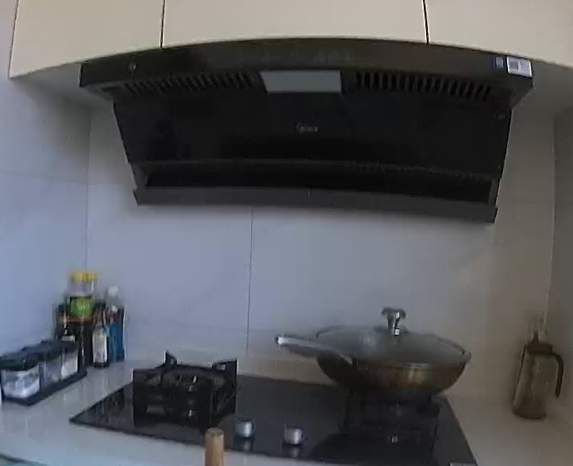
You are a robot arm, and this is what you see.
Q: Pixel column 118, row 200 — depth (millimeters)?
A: 1295
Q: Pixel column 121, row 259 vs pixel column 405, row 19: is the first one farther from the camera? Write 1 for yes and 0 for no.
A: 1
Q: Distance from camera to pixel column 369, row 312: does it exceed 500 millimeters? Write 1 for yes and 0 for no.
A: 1
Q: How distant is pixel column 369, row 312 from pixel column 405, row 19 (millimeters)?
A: 696
